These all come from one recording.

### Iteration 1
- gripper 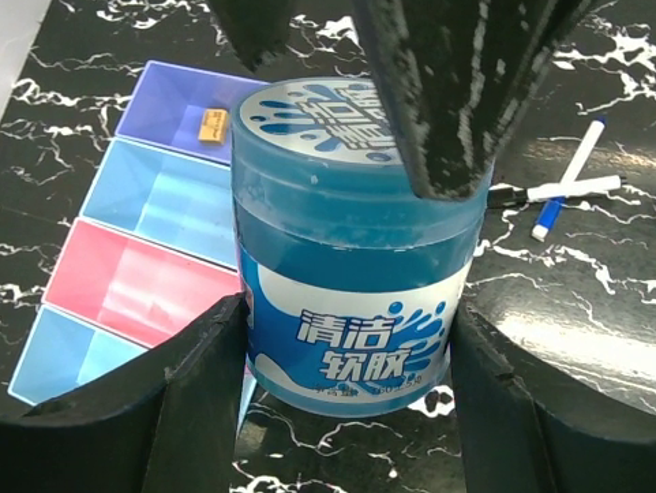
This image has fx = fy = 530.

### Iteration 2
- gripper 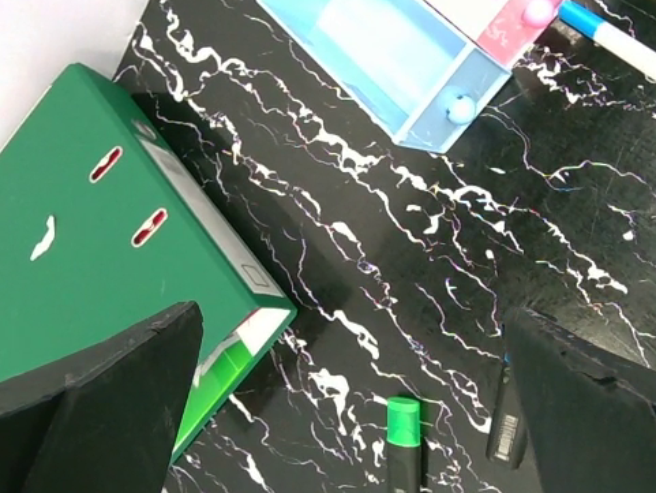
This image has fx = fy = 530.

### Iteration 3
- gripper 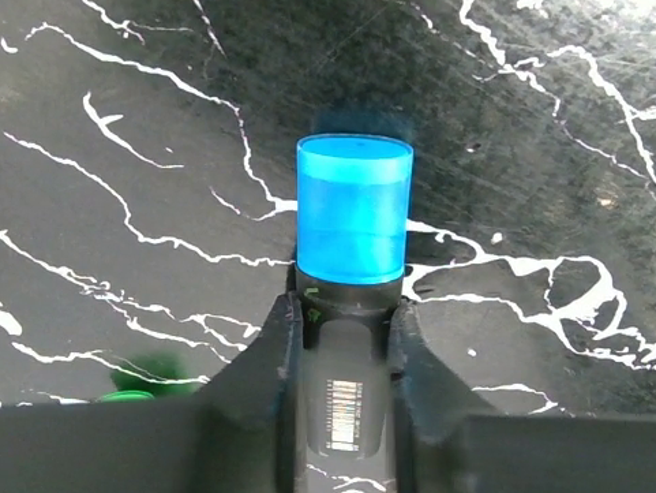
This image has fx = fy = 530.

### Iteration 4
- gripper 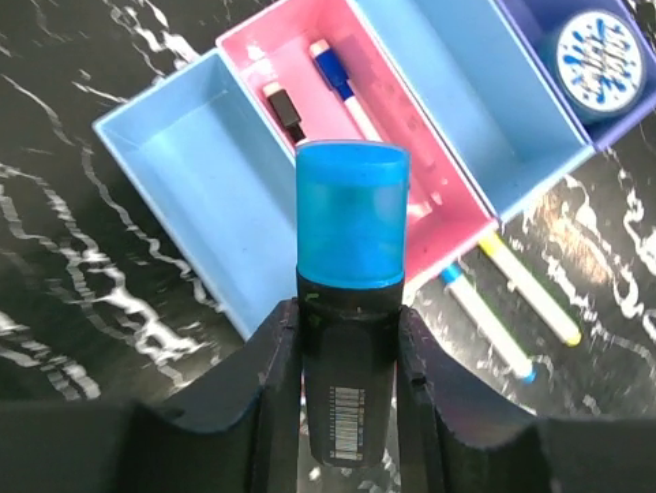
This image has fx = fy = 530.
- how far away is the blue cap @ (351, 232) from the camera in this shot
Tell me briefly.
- Around 4.7 in.
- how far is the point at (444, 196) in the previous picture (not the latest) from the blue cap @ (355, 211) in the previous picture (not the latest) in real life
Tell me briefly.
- About 1.1 in.
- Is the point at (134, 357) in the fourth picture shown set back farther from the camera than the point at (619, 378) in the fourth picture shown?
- No
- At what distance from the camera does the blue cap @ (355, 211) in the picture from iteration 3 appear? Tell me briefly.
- The camera is 4.7 in from the blue cap @ (355, 211) in the picture from iteration 3.
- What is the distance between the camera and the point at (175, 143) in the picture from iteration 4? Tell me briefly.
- It's about 13.4 in away.
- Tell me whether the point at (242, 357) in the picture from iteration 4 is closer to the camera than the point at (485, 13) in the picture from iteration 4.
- Yes
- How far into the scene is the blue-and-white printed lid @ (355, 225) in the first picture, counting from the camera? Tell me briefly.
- Estimated at 4.2 in.
